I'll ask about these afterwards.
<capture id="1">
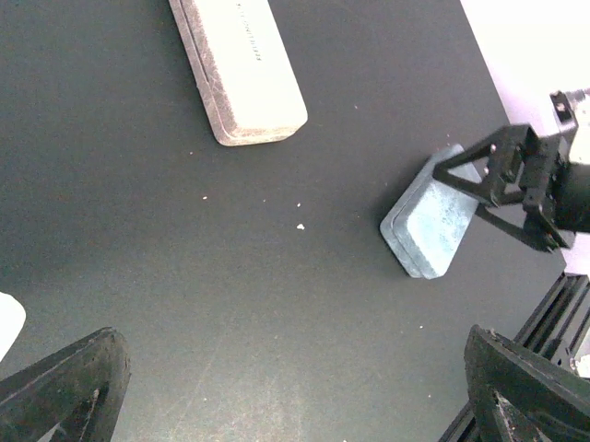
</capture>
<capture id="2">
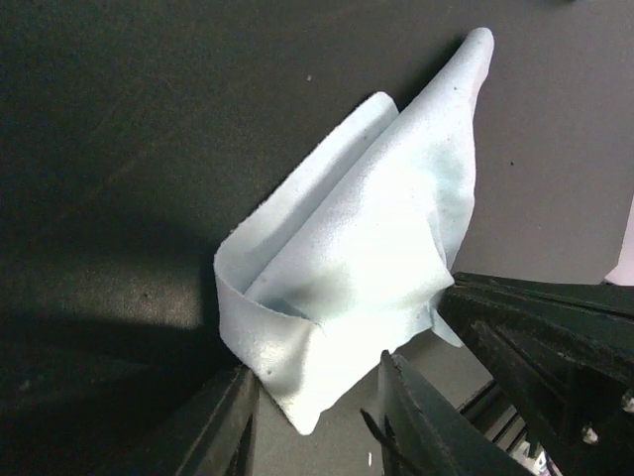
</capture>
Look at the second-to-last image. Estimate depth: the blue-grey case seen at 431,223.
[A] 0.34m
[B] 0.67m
[A]
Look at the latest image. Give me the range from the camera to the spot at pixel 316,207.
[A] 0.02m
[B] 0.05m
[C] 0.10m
[C]
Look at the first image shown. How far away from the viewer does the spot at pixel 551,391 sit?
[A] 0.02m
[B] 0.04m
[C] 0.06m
[C]
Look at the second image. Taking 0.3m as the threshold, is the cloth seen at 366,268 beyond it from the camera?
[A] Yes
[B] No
[B]
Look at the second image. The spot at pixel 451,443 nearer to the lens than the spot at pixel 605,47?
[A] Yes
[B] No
[A]
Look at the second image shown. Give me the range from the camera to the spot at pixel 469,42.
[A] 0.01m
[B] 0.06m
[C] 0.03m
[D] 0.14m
[D]
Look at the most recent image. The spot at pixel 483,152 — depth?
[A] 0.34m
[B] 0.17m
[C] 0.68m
[B]
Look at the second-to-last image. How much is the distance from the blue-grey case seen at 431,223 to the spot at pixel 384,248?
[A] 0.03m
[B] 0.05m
[B]
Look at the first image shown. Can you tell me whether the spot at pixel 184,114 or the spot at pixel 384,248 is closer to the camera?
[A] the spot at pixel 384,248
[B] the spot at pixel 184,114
[B]
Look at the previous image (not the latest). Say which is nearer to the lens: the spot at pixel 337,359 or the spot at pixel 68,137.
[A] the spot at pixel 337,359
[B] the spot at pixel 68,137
[B]
